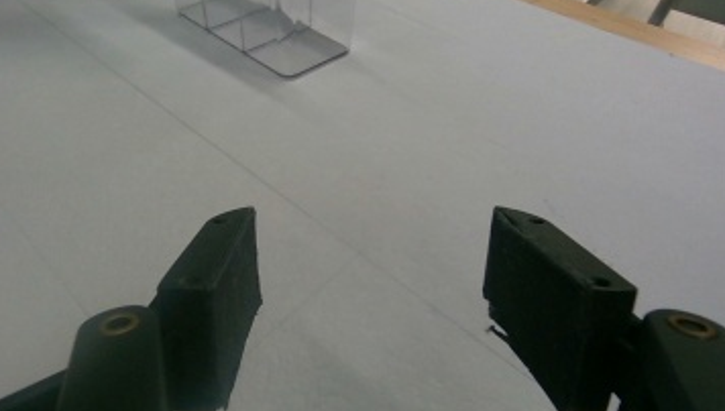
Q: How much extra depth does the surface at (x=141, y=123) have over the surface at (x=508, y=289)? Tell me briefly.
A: by 14.0 cm
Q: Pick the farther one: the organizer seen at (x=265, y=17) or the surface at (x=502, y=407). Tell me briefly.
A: Probably the organizer seen at (x=265, y=17).
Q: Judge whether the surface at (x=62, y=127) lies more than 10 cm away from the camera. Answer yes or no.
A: Yes.
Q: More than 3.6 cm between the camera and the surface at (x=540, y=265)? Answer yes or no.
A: Yes.
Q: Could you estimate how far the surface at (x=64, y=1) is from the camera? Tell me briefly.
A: 31.8 cm or so.
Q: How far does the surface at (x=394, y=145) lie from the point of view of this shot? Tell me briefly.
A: Close to 23.9 cm.
